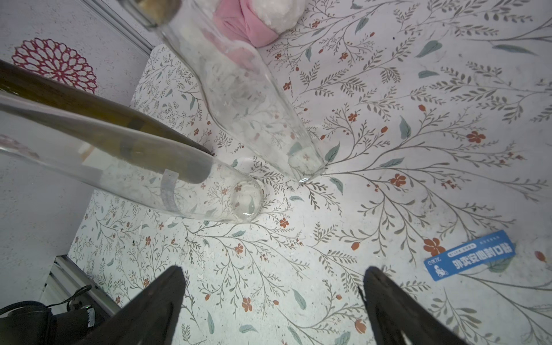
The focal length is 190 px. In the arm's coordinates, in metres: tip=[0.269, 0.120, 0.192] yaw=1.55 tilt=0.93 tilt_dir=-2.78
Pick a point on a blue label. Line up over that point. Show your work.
Blue label: pixel (491, 248)
Where the gripper would land: (340, 262)
Offset right in the picture: about 0.148 m
Offset up in the picture: about 0.016 m
Picture right, in the arm's axes = (cos(yaw), sin(yaw)) = (cos(1.55), sin(1.55)) = (0.021, 1.000)
Picture up, in the arm's axes = (-sin(yaw), cos(yaw)) = (-1.000, 0.021)
Move = offset right * picture right + offset up * picture up = 0.148 * (0.021, 1.000) + 0.016 * (-1.000, 0.021) = (-0.013, 0.148) m
Goal = tip + move = (0.269, 0.120) + (-0.013, 0.148) = (0.256, 0.268) m
Length of the move = sqrt((-0.013)^2 + 0.148^2) = 0.149 m
Lined up already (within 0.02 m)? 0.149 >= 0.02, so no
